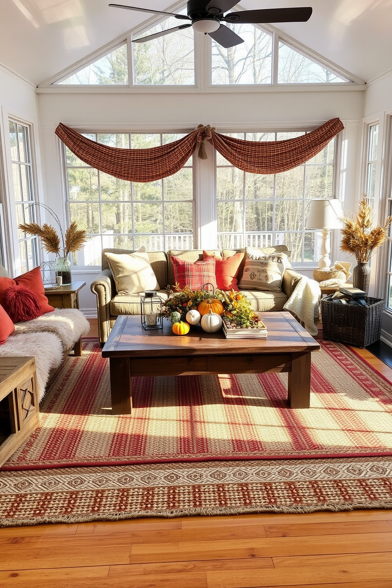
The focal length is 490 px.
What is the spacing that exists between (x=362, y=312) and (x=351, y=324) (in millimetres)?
174

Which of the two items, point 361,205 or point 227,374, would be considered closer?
point 227,374

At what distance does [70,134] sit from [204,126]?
58.1 inches

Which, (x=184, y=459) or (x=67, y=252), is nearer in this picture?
(x=184, y=459)

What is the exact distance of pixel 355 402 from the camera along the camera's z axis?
3.38m

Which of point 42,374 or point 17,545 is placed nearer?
point 17,545

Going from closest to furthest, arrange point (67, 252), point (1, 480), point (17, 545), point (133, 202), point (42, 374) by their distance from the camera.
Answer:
point (17, 545), point (1, 480), point (42, 374), point (67, 252), point (133, 202)

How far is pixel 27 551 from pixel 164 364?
143 centimetres

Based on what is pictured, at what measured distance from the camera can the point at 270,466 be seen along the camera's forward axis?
2.58 metres

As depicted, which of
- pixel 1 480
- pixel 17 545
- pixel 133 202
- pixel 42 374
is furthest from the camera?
pixel 133 202

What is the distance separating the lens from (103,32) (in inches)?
196

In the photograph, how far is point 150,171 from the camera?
5.50 meters

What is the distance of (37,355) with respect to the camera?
10.4 feet

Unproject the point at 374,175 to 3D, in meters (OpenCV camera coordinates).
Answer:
(1.94, -1.28, 5.34)

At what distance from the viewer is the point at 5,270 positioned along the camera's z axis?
13.9ft

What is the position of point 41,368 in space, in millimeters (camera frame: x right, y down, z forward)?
(-985, 473, 3137)

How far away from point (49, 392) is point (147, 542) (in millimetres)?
1876

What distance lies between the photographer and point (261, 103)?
5.50 metres

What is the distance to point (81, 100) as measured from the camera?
5406 millimetres

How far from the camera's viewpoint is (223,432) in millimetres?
2979

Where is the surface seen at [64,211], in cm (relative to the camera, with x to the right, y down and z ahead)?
(-152, -95, 565)

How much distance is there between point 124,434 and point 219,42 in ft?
9.45

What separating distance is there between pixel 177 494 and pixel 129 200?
4.00 meters
